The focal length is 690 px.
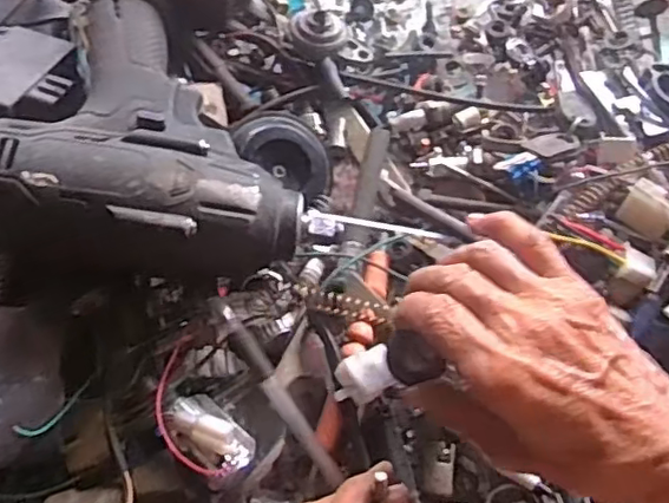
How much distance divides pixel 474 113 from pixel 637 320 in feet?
0.518

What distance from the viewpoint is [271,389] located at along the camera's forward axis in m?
0.356

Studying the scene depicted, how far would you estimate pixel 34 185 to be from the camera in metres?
0.317

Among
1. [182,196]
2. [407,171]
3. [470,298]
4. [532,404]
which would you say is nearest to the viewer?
[532,404]

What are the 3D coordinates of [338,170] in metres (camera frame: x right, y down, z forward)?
(0.002, -0.050, 0.432)

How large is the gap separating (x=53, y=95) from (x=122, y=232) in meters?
0.111

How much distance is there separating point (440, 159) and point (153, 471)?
0.239 metres

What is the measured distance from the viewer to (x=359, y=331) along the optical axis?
0.381m

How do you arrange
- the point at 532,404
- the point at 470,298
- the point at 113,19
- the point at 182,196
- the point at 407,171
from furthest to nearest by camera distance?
the point at 407,171 > the point at 113,19 > the point at 182,196 > the point at 470,298 > the point at 532,404

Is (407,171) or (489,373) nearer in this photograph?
(489,373)

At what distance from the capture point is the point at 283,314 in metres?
0.376

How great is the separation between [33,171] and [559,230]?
0.895ft

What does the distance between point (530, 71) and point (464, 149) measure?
75 mm

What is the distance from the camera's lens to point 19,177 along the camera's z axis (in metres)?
0.317

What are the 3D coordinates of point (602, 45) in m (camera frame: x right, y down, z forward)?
(0.178, -0.137, 0.454)

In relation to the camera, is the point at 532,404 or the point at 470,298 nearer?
the point at 532,404

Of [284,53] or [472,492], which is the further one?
[284,53]

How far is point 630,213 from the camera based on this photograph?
0.395 m

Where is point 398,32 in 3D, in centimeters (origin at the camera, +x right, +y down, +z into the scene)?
(4.3, -14.8, 46.8)

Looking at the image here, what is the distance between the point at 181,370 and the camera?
360 mm

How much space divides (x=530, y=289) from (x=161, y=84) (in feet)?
0.732

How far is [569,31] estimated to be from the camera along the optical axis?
1.507ft

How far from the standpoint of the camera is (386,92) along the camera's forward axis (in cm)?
45.0
